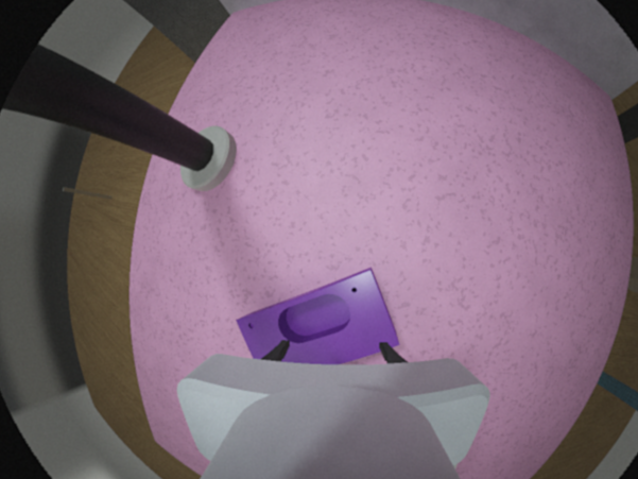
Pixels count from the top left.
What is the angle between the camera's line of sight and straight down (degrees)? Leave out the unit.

14

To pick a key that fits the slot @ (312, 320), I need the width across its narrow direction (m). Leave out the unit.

0.037

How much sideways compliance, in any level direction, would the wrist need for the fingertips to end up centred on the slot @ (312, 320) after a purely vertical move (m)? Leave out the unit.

0.032

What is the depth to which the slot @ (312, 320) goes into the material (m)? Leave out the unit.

0.022

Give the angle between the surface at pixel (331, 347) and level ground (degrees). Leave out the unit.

0

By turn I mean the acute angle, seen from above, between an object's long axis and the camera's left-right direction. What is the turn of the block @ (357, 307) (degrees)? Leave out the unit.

22

